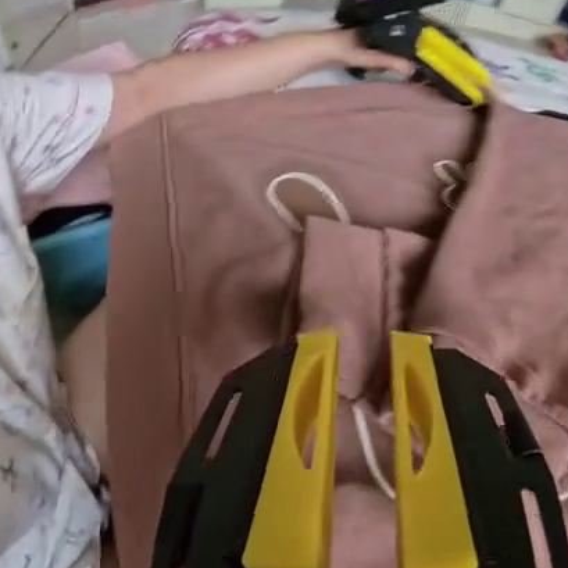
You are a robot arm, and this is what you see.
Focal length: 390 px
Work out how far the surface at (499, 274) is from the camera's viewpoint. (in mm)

The surface at (499, 274) sits about 332 millimeters away.

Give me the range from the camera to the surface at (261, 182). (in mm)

Maybe 415 millimeters.

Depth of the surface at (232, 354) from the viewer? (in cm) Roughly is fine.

The camera is 31 centimeters from the surface at (232, 354).

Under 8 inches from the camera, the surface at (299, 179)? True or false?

false

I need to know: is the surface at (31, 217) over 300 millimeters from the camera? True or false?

true

